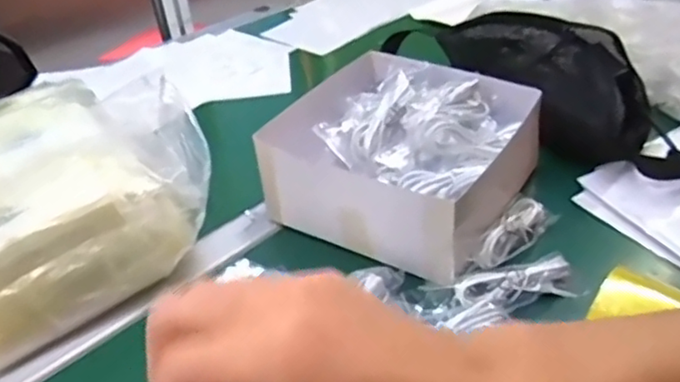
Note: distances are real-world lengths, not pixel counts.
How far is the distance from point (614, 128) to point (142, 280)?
45.3 cm

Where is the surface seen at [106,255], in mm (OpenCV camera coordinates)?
(-178, 49, 515)

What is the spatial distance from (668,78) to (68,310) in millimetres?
660

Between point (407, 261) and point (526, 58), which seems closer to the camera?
point (407, 261)

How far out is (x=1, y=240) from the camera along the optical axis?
0.476 metres

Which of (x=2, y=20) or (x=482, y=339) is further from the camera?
(x=2, y=20)

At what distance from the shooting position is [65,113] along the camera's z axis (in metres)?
0.564

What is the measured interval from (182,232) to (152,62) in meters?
0.452

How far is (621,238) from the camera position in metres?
0.557

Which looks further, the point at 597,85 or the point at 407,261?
the point at 597,85

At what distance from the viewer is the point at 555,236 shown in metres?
0.563

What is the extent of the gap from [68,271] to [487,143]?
0.361 meters

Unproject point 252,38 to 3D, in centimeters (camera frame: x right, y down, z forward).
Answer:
(-13.0, -23.3, 97.2)

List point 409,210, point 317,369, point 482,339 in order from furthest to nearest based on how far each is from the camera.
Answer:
point 409,210 > point 482,339 > point 317,369

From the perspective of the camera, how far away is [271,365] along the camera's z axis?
0.209 meters

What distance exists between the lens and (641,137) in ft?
2.101

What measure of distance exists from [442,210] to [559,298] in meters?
0.119

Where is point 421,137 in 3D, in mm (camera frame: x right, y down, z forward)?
(75, -48, 566)

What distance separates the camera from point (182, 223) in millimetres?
553

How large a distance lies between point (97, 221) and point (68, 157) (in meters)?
0.068

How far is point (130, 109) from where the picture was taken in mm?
560

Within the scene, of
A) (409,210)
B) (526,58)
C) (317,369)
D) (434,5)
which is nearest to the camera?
(317,369)

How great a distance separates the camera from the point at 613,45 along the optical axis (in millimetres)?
664
